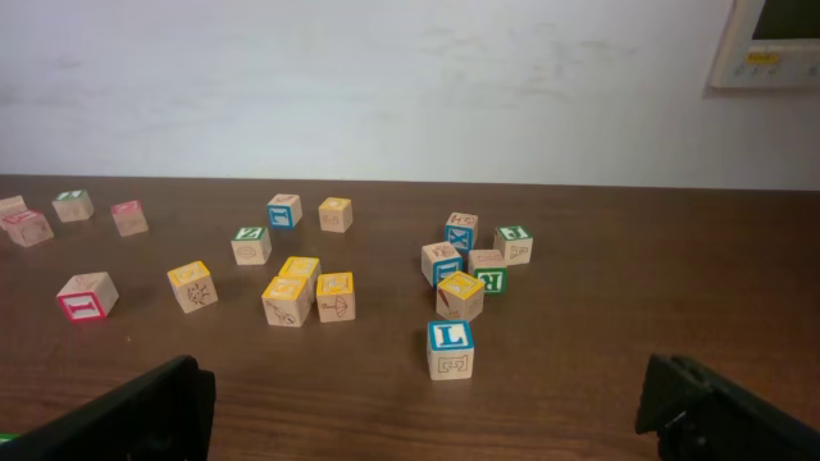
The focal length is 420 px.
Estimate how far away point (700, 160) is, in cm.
59.4
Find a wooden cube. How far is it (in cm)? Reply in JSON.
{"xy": [192, 282], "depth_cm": 37.3}
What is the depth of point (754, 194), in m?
0.580
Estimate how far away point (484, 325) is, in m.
0.357
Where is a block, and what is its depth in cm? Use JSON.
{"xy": [86, 296], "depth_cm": 36.1}
